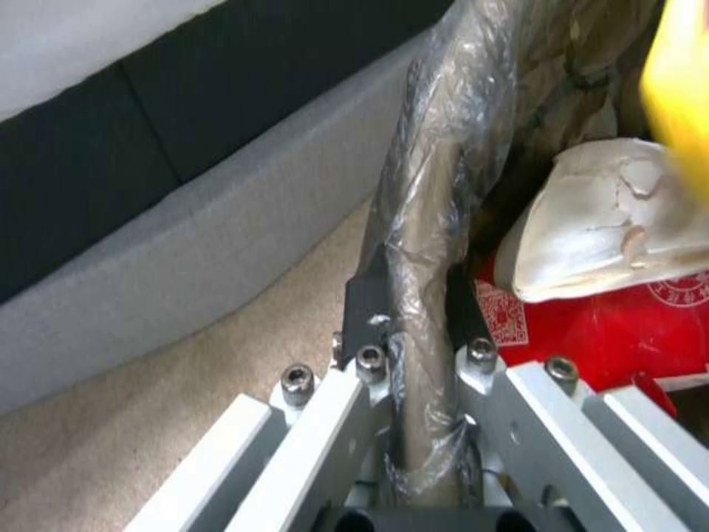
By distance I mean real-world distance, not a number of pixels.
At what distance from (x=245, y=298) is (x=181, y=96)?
237 mm

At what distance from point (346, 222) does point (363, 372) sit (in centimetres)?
51.8

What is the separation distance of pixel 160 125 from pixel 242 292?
210 mm

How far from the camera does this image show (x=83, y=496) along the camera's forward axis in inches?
16.14

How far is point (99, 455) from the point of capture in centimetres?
43.2

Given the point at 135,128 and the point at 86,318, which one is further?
the point at 86,318

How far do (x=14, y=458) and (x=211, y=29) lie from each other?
1.500 feet

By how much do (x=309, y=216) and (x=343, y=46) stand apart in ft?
0.605

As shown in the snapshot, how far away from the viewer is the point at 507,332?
0.192 meters

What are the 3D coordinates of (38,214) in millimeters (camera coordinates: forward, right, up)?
(346, -309, 38)

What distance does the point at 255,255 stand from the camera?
1.678 feet

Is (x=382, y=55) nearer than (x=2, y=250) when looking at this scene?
No

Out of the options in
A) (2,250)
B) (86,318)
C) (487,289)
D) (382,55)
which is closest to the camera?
(487,289)

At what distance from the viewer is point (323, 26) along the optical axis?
42.0 cm

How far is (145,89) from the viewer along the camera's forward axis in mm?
344

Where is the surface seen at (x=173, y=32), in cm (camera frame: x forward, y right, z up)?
(33.3, -16.9, 16.4)

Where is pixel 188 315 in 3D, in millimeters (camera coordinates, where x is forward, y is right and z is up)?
(490, -227, -51)

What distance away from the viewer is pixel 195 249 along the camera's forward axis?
449mm

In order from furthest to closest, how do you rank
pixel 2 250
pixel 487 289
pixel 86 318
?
pixel 86 318, pixel 2 250, pixel 487 289

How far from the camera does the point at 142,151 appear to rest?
0.372 m

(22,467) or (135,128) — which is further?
(22,467)

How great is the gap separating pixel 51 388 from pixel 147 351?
4.48 inches

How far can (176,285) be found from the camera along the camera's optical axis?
45.9 cm
